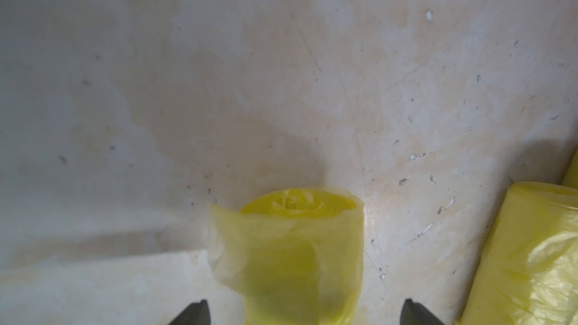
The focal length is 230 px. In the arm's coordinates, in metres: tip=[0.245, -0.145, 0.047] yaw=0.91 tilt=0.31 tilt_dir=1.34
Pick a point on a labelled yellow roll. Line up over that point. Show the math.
Labelled yellow roll: at (553, 234)
Where the gripper would land: (299, 310)
Error right in the image: about 0.147 m
Error up in the image: about 0.009 m
Image right, in the arm's axes = (cos(yaw), sin(yaw)) = (cos(0.91), sin(0.91)) = (0.614, 0.790)
Image up, in the arm's axes = (-sin(yaw), cos(yaw)) = (-0.790, 0.614)
Move = error right * image right + error up * image up = 0.147 * (0.614, 0.790) + 0.009 * (-0.790, 0.614) = (0.083, 0.122) m
Goal = tip + move = (0.245, -0.145) + (0.083, 0.122) = (0.328, -0.023) m
Length of the move = sqrt(0.083^2 + 0.122^2) = 0.148 m
Lined up already (within 0.02 m)? 0.148 >= 0.02, so no
